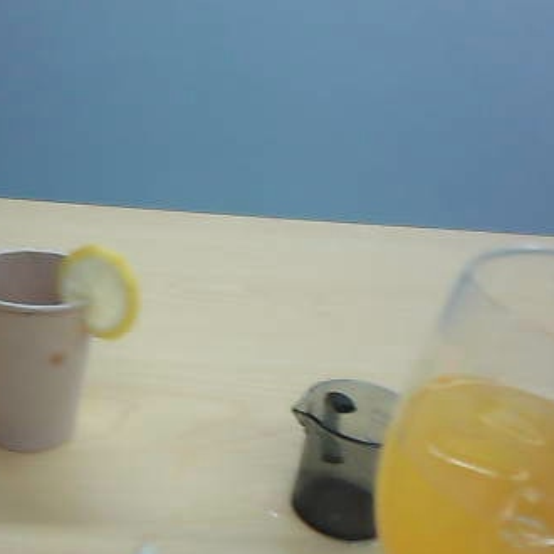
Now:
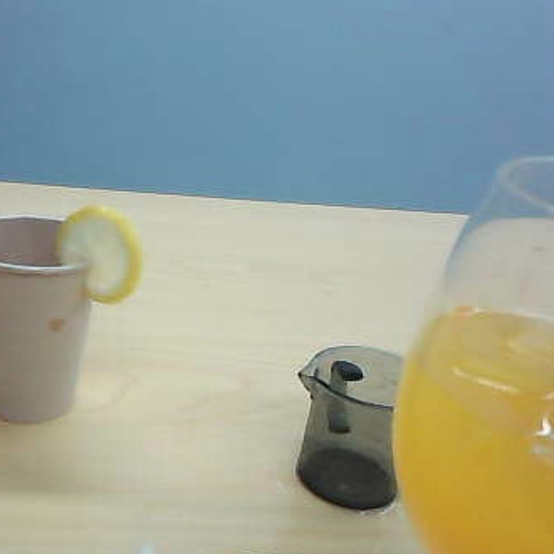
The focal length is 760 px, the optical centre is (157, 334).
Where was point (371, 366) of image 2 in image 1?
[364, 400]
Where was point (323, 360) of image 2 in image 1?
[316, 394]
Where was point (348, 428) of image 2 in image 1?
[340, 459]
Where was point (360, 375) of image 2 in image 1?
[352, 407]
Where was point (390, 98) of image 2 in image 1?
[386, 117]
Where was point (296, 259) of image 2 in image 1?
[292, 279]
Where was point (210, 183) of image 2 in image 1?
[208, 200]
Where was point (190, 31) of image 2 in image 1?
[189, 52]
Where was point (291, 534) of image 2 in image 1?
out of view
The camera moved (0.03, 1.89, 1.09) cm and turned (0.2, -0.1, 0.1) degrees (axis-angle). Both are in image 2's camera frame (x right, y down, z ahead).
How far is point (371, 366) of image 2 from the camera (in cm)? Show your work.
In image 1: (364, 400)
Lens distortion: small
With the camera's turn undone = (364, 400) rotated by (-0.2, 0.1, -0.1) degrees = (366, 402)
Parallax in y = 402 - 366 = 36 px
Pixels from centre = 402 - 334 = 68 px
Depth = (focal length · move down - pixels from centre · move ahead) / parallax = (760 · 1.89 - 68 · 1.09) / 36 = (1436.4 - 74.12) / 36 = 1362.28 / 36 = 37.8 cm
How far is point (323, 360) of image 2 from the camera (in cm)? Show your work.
In image 1: (316, 394)
Lens distortion: small
With the camera's turn undone = (316, 394) rotated by (-0.2, 0.1, -0.1) degrees = (318, 396)
Parallax in y = 396 - 360 = 36 px
Pixels from centre = 396 - 334 = 62 px
Depth = (focal length · move down - pixels from centre · move ahead) / parallax = (760 · 1.89 - 62 · 1.09) / 36 = (1436.4 - 67.58) / 36 = 1368.82 / 36 = 38.0 cm
